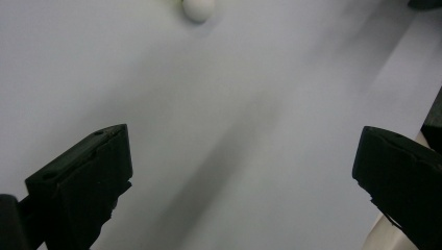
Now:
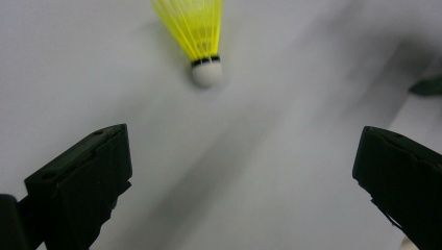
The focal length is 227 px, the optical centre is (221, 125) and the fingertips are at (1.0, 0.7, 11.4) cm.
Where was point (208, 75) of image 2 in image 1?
[200, 7]
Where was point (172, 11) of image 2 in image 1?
out of view
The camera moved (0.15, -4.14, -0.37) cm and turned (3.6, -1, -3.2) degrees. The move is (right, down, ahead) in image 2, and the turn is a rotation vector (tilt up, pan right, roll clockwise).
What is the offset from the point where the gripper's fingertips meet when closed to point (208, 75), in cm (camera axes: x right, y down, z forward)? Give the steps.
In image 1: (200, 7)
Lens distortion: small
With the camera's turn undone = (200, 7) rotated by (-3.6, 1, 3.2) degrees = (211, 24)
Shift in y = 24 - 75 = -51 px
Pixels from centre = 24 - 125 = -101 px
Depth = (focal length * move down - pixels from centre * move ahead) / shift = (227 * (-4.14) - (-101) * (-0.37)) / (-51) = (-939.78 - 37.37) / (-51) = -977.15 / (-51) = 19.2 cm
Right of the camera = (x - centre x) * depth / focal length = (208 - 221) * 19.2 / 227 = -1.1 cm
Down from the camera = (y - centre y) * depth / focal length = (75 - 125) * 19.2 / 227 = -4.2 cm
From the fingertips = (right, down, depth) - fingertips = (-1.1, -4.2, 19.2) - (1.0, 0.7, 11.4) = (-2.1, -4.9, 7.8) cm
Between the fingers? no
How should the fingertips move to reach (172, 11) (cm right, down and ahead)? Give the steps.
In image 1: out of view, so can't triangulate
Estimated depth ≈ 18.5 cm
Right of the camera = (x - centre x) * depth / focal length = (172 - 221) * 18.5 / 227 = -4.0 cm
Down from the camera = (y - centre y) * depth / focal length = (11 - 125) * 18.5 / 227 = -9.3 cm
From the fingertips = (right, down, depth) - fingertips = (-4.0, -9.3, 18.5) - (1.0, 0.7, 11.4) = (-5.0, -10.0, 7.1) cm
Between the fingers? no
